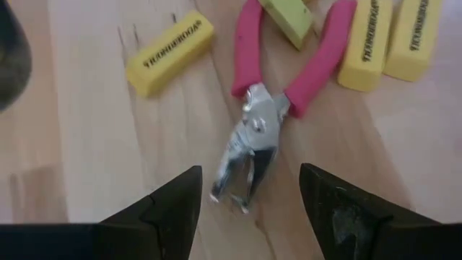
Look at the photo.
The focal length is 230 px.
The pink-handled pliers lies roughly 18 millimeters from the fingertips.
